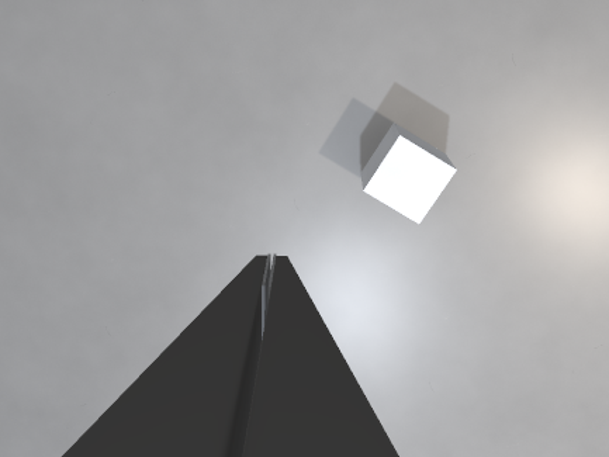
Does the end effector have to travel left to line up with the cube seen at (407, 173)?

Nope.

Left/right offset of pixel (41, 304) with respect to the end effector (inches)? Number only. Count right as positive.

-7.4

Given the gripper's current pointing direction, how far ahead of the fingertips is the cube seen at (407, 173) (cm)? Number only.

21.2

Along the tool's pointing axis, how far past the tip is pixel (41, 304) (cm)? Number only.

26.2

